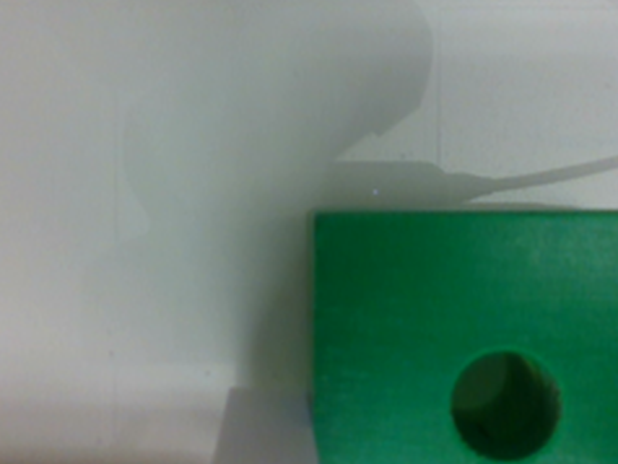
### What is the depth separation between the surface at (559, 263) and the surface at (9, 162), the farther of the two?
a: 0.347 m
b: 0.117 m
c: 0.201 m
d: 0.597 m
b

### i need the depth for the surface at (520, 102)
a: 0.083 m
b: 0.159 m
b

### At what distance from the camera does the surface at (177, 112) appear?
a: 0.233 m
b: 0.516 m
c: 0.347 m
d: 0.157 m
d

### How far does the surface at (149, 291) lie from the point of view of this shot?
a: 0.159 m
b: 0.037 m
c: 0.077 m
d: 0.018 m
a

